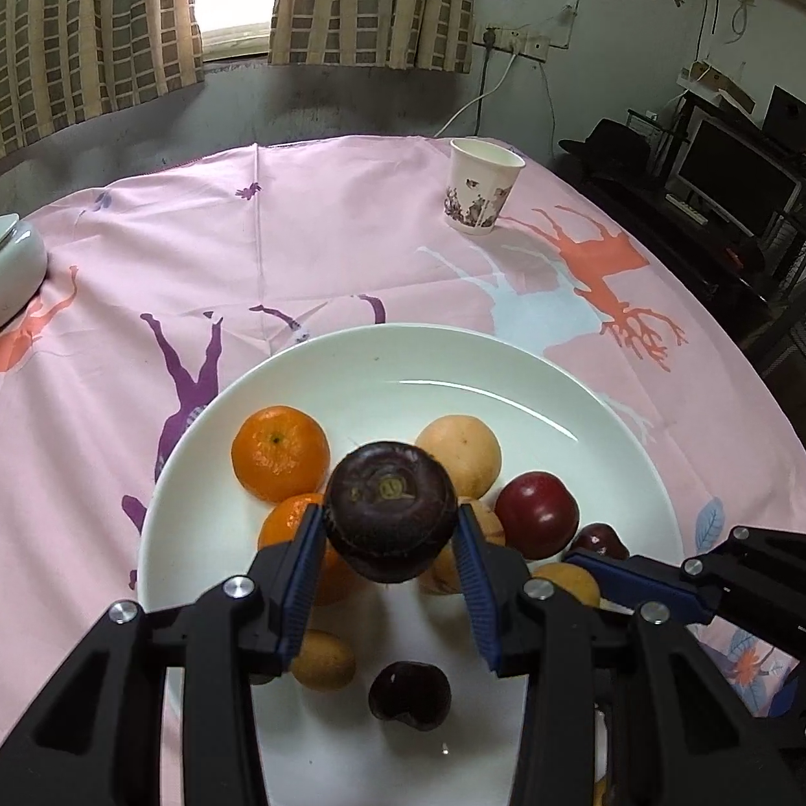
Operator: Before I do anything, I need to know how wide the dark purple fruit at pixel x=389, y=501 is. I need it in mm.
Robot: Around 39 mm, I'd say.
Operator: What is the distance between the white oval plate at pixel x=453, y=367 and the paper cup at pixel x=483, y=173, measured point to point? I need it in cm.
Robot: Estimated: 20.3 cm.
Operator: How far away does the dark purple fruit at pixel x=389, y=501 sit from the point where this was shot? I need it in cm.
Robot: Around 11.0 cm.
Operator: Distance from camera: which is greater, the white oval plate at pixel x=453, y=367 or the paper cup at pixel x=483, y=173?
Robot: The paper cup, it's more distant.
